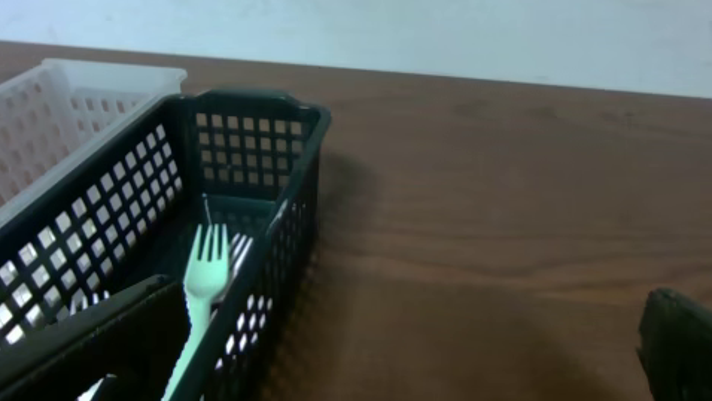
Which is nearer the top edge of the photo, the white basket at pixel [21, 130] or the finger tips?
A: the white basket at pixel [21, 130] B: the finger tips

A

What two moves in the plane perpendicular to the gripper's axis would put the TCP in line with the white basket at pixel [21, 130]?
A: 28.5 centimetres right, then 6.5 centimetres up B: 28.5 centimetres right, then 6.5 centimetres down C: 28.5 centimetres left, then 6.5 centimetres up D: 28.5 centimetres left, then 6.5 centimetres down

D

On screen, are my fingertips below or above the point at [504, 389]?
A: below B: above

B

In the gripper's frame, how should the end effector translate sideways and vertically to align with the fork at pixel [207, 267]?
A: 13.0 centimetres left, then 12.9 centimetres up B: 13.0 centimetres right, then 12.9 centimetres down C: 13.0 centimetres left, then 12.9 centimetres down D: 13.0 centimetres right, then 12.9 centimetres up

C

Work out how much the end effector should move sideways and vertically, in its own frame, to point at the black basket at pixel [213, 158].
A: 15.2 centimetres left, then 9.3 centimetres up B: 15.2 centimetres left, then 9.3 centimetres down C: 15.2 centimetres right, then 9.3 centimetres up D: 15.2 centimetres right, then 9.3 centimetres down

B

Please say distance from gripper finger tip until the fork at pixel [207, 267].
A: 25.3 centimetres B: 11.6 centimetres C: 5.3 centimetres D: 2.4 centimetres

A

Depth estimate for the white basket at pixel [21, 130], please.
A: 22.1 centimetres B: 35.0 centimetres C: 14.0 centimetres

B

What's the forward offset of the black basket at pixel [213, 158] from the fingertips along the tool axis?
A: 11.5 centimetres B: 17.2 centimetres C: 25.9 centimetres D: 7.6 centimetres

C

